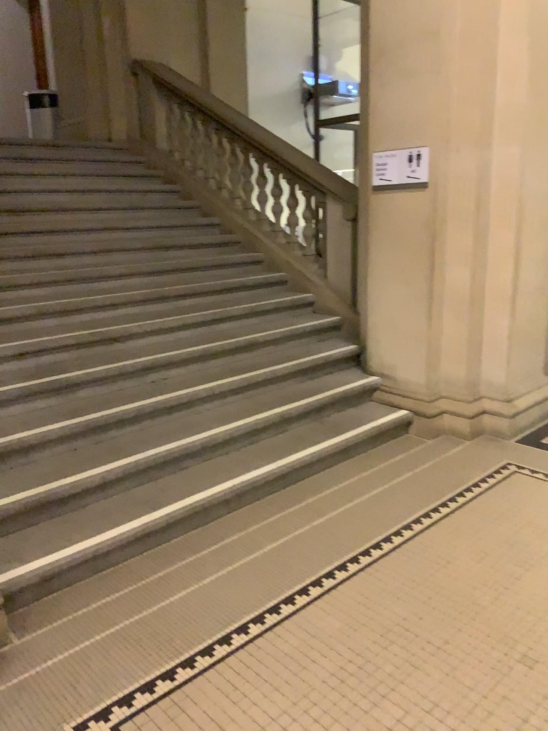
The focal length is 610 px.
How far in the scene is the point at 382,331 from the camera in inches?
165

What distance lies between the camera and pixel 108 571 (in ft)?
8.46

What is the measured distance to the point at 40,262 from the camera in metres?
4.30

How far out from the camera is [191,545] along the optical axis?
2.78 meters

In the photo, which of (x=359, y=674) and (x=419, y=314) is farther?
(x=419, y=314)

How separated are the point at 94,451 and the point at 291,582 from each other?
1224 mm

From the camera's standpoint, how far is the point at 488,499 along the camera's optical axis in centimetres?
314

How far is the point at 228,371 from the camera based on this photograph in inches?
156

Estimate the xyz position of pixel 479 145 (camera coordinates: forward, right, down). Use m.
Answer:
(3.63, 1.24, -1.27)

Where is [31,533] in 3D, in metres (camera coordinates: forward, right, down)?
(2.59, -1.03, 0.75)

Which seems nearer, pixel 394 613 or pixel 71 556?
pixel 394 613

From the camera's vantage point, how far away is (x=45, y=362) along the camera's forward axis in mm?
3516

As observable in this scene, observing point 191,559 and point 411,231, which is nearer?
point 191,559

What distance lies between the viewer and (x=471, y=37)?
3.51 meters

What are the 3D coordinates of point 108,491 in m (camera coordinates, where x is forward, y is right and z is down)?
(2.90, -0.79, 0.64)

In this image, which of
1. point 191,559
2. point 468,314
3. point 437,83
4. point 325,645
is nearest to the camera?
point 325,645

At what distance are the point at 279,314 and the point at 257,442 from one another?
58.2 inches

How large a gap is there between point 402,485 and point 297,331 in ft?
5.43

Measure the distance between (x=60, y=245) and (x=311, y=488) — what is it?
2701 millimetres

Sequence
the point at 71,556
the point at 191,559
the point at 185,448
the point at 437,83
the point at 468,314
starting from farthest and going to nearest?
the point at 468,314 → the point at 437,83 → the point at 185,448 → the point at 191,559 → the point at 71,556

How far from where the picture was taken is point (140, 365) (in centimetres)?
376

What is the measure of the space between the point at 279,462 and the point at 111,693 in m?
1.59

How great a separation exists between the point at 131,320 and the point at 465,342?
222cm
